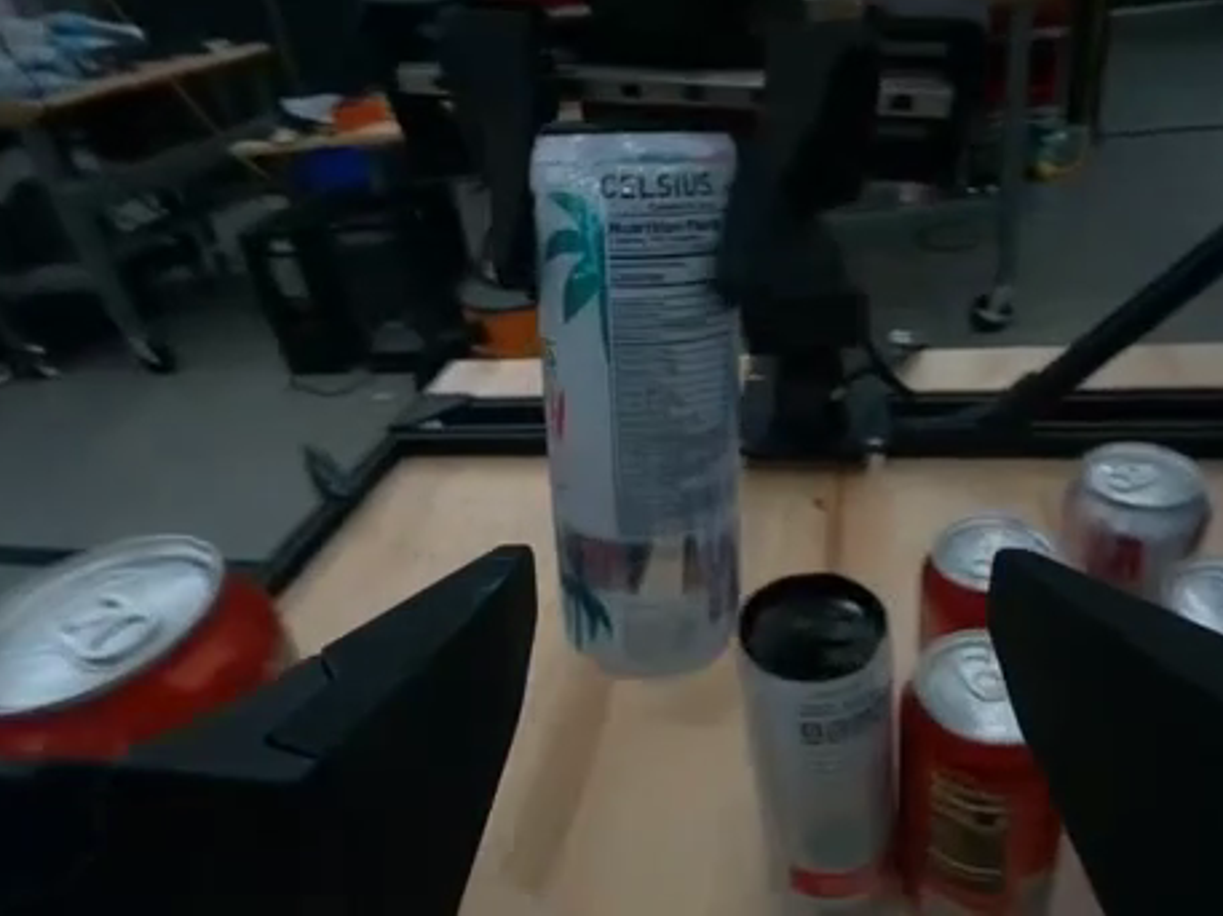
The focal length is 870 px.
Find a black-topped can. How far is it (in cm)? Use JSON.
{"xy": [812, 622], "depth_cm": 31.7}
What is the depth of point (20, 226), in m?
3.167
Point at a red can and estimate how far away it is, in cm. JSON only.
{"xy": [135, 638], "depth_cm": 17.9}
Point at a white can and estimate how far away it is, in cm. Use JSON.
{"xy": [640, 325], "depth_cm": 22.4}
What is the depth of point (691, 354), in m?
0.231
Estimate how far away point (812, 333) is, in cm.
57.0
